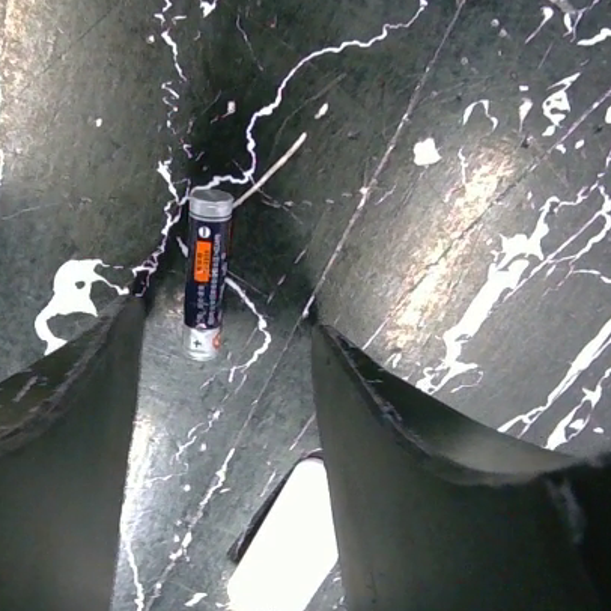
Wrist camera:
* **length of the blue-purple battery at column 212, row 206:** 0.043 meters
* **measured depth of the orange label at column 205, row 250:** 0.136 meters
